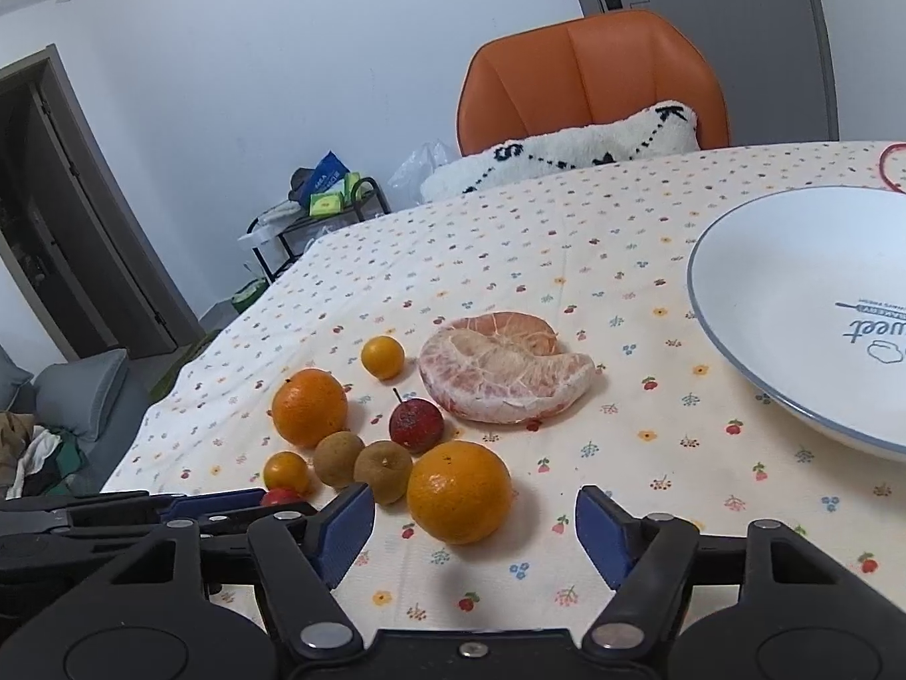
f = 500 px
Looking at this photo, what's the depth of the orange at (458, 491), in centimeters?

I'd say 17.0 centimeters.

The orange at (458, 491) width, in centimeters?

3.9 centimeters wide.

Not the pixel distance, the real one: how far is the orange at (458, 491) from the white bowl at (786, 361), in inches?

The distance is about 5.9 inches.

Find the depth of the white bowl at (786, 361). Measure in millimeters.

Its depth is about 187 millimeters.

